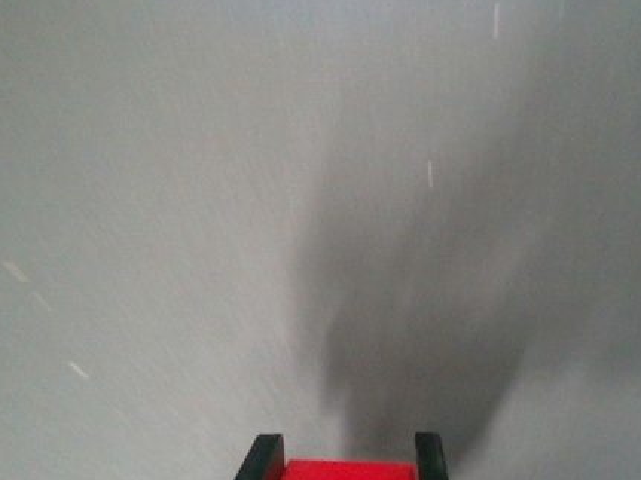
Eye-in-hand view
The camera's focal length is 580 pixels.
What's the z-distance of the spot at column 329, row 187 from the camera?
Depth: 165 millimeters.
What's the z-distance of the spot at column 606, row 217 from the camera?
Depth: 153 millimeters.
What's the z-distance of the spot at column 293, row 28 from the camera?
Depth: 159 millimeters.
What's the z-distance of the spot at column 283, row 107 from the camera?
Depth: 164 millimeters.
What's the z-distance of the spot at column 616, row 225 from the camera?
Depth: 153 millimeters.
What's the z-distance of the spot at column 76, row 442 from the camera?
Depth: 191 millimeters.
